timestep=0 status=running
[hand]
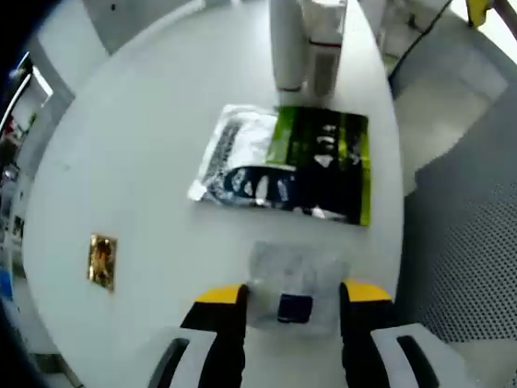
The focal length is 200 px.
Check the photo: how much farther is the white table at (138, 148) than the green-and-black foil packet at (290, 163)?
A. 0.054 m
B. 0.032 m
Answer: A
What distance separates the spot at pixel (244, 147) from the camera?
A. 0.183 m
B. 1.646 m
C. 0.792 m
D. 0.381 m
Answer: A
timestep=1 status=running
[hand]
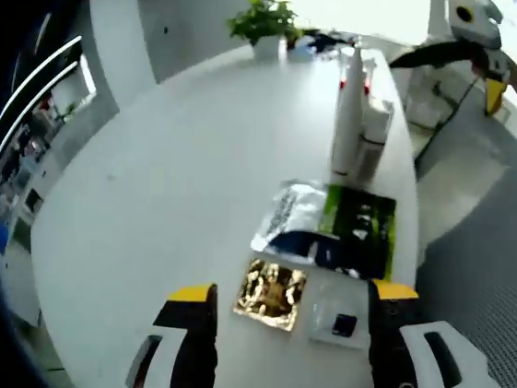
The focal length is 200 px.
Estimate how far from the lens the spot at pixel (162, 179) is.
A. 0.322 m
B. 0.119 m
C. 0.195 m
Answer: A
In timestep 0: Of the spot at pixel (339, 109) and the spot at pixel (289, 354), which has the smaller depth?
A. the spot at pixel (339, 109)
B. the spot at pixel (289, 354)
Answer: B
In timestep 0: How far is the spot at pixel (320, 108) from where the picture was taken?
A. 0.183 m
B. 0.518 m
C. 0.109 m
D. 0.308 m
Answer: A
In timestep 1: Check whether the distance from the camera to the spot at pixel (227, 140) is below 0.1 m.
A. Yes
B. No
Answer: B
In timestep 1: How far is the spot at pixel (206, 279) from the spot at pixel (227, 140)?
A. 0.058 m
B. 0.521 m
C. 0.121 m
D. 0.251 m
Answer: D
